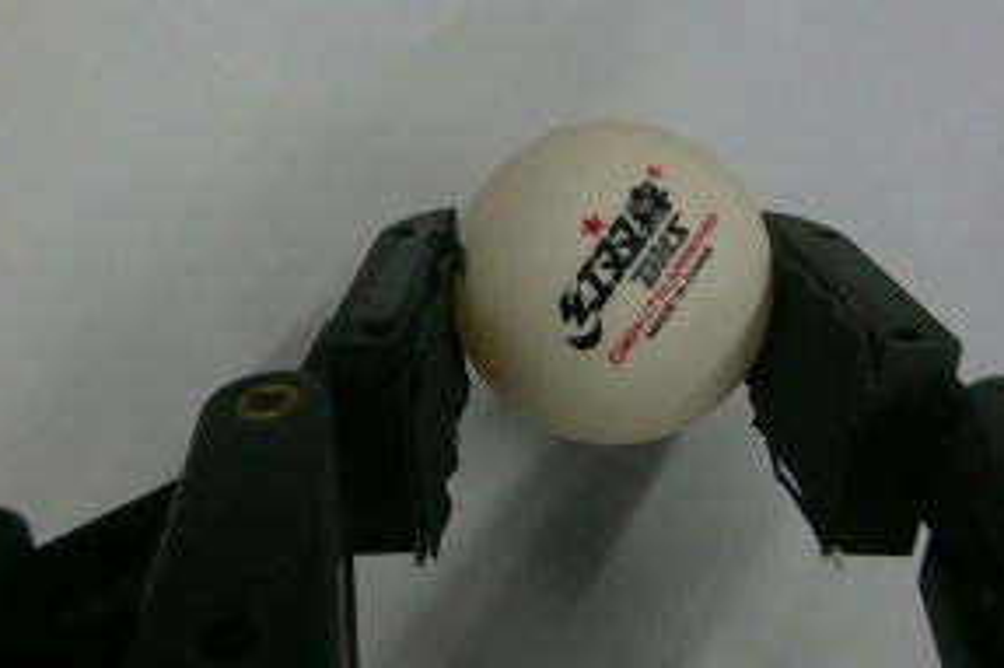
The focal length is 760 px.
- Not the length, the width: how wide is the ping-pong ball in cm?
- 3.2 centimetres
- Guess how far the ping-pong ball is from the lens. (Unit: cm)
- 6.9 centimetres
